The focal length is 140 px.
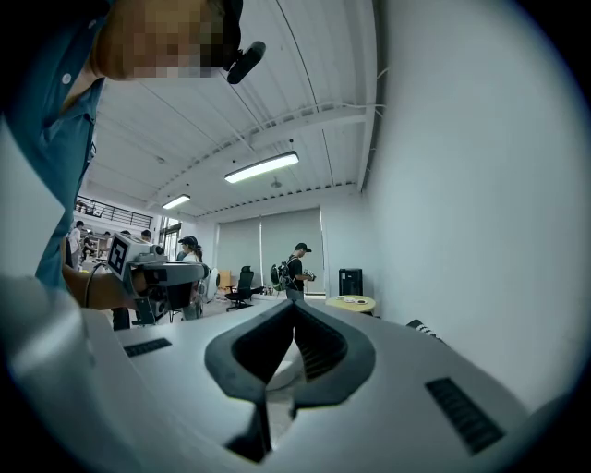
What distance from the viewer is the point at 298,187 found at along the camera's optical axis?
317.1 centimetres

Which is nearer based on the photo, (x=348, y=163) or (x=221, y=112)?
(x=221, y=112)

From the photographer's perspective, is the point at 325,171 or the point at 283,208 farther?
the point at 283,208

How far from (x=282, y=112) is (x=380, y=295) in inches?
126.09

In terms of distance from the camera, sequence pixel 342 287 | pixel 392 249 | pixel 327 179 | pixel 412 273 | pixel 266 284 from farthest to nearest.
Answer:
1. pixel 266 284
2. pixel 327 179
3. pixel 342 287
4. pixel 392 249
5. pixel 412 273

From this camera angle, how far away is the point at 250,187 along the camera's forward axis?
3.030m

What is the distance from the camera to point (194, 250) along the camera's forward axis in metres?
1.570

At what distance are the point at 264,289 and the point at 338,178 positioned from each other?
3202 mm

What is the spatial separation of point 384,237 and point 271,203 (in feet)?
9.164

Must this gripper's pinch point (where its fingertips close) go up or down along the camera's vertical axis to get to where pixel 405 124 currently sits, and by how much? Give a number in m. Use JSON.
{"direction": "up", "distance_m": 0.940}

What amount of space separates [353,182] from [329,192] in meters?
0.598

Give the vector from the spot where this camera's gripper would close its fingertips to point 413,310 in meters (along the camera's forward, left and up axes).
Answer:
(0.916, -1.148, -0.706)

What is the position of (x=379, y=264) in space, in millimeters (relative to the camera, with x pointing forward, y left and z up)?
(2311, -1532, -576)

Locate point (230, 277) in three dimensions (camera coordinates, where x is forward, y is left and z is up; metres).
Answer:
(3.815, 1.965, -1.316)

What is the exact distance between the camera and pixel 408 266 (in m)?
1.202

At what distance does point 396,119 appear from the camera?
2.922ft

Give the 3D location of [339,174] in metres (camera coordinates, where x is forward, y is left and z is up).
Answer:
(2.628, -0.863, 1.196)

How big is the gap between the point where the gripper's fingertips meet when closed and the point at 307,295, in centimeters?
334.0

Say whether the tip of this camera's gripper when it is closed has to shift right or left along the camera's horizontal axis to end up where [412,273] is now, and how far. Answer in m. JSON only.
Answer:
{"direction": "right", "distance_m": 1.146}

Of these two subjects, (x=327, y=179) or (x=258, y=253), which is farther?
(x=258, y=253)

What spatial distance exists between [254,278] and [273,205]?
2063 millimetres

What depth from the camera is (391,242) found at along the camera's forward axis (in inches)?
67.16

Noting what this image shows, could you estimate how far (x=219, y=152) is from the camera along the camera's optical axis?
1.772 meters

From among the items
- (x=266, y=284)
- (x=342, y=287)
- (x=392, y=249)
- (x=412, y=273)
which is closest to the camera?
(x=412, y=273)

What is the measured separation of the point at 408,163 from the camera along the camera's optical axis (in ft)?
3.117

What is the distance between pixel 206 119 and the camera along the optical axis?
48.23 inches

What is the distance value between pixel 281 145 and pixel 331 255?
2.323 metres
